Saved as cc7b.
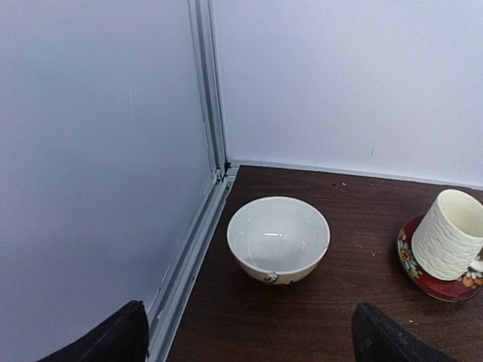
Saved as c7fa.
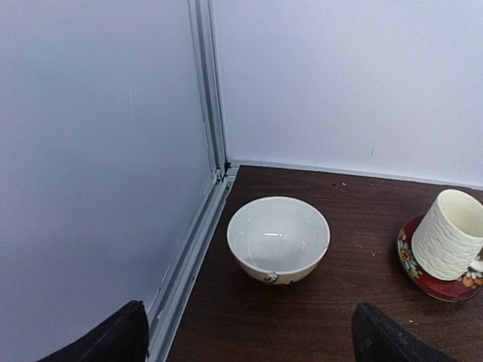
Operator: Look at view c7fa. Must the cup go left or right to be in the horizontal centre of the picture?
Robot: Left.
